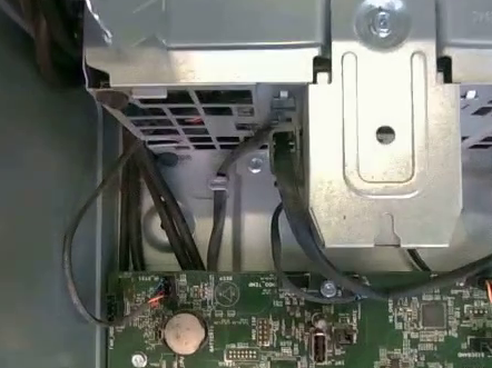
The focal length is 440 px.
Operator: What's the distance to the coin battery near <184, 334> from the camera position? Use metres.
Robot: It's 0.214 m away.
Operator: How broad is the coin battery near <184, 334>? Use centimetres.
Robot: It's about 2.1 cm across.
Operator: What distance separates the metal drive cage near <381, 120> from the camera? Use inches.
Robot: It's roughly 5.5 in from the lens.
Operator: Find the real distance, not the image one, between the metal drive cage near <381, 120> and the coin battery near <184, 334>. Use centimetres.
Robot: ~13.4 cm
